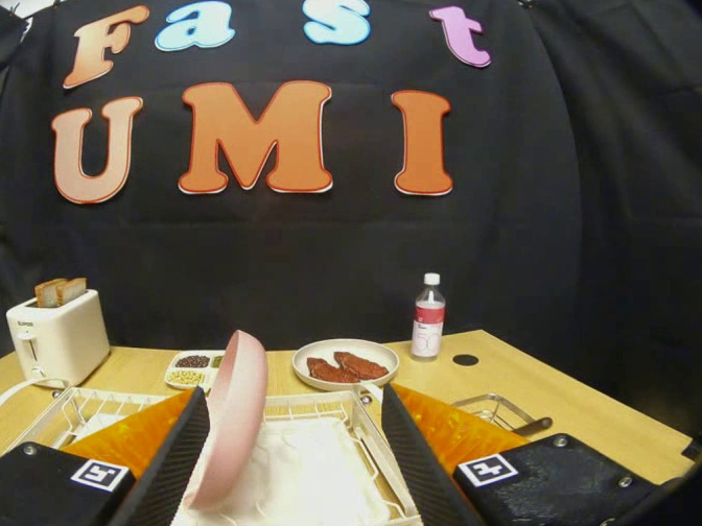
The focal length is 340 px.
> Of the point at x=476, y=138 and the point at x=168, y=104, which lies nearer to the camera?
The point at x=168, y=104.
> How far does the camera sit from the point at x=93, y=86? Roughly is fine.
Approximately 579 mm.
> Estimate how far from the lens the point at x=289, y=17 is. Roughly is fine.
Approximately 661 mm.
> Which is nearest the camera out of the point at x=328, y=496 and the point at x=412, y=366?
The point at x=328, y=496.
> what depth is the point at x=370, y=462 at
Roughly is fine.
Approximately 329 mm.
